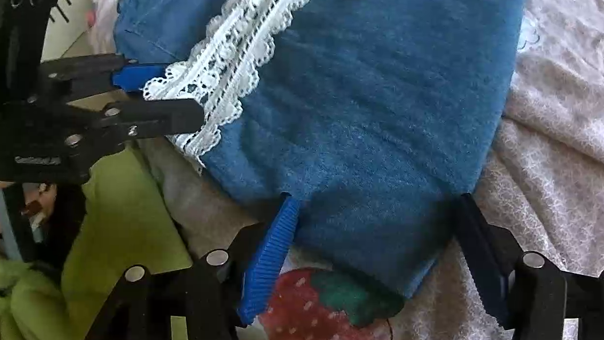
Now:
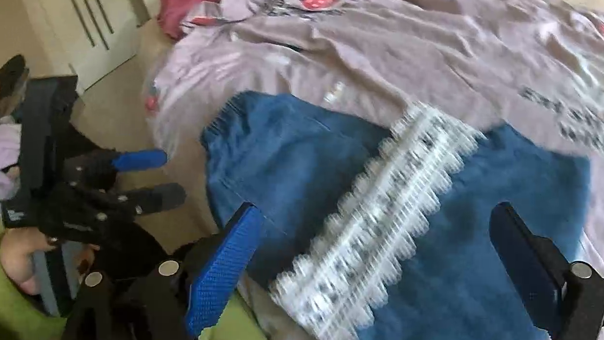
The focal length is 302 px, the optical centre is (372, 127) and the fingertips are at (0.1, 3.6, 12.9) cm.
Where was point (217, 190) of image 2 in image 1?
[121, 36]
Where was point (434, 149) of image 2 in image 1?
out of view
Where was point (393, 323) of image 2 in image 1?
[262, 112]
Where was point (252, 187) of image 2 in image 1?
[149, 23]
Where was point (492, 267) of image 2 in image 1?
[388, 26]
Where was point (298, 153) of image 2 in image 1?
out of view
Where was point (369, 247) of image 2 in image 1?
[244, 34]
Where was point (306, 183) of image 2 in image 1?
[202, 9]
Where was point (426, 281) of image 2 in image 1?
[303, 52]
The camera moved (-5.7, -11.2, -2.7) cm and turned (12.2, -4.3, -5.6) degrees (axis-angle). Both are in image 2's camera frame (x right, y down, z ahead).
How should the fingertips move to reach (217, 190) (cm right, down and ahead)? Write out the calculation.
Same point in image 1: (121, 36)
Lens distortion: too large to triangulate
Depth by eye ≈ 23.7 cm
Right of the camera ≈ -13.8 cm
Down from the camera ≈ 5.6 cm
From the fingertips = (right, down, depth) - fingertips = (-13.8, 5.6, 23.7) - (0.1, 3.6, 12.9) = (-13.9, 2.0, 10.8) cm
Would closing now pinch that exact spot? no
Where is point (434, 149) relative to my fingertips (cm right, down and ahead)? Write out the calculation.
Same point in image 1: out of view, so can't triangulate
Depth by eye ≈ 23.7 cm
Right of the camera = (x - centre x) · depth / focal length = (434 - 372) · 23.7 / 302 = 4.9 cm
Down from the camera = (y - centre y) · depth / focal length = (149 - 127) · 23.7 / 302 = 1.7 cm
From the fingertips = (right, down, depth) - fingertips = (4.9, 1.7, 23.7) - (0.1, 3.6, 12.9) = (4.8, -1.9, 10.8) cm
Would closing now pinch that exact spot? no
